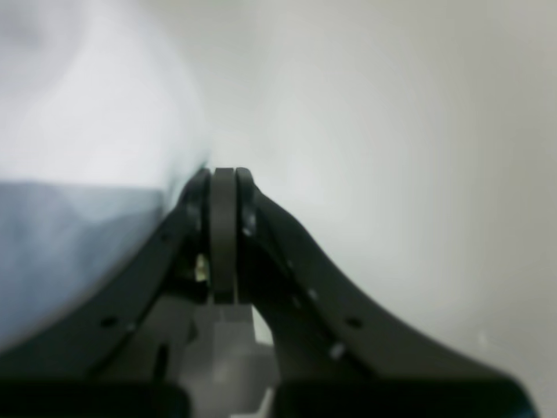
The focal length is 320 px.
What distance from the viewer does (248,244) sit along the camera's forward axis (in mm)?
88

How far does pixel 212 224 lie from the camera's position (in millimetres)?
91

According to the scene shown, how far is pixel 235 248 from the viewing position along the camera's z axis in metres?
0.092

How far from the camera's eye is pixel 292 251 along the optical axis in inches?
3.08

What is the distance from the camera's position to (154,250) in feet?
0.248

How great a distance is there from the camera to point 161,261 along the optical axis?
0.072 meters

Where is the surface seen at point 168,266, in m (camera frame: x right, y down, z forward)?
(-0.025, 0.013, 0.071)

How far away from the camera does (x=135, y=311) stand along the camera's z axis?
0.058 metres

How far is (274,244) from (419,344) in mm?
38

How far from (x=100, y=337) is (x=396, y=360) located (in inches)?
1.92

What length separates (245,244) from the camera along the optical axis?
0.295ft

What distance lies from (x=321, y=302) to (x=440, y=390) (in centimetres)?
2.6

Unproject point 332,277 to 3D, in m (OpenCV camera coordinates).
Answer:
(0.012, 0.015, 0.072)

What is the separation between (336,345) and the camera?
0.056 m

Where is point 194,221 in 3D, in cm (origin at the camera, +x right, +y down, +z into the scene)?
(-2.4, 0.4, 8.9)
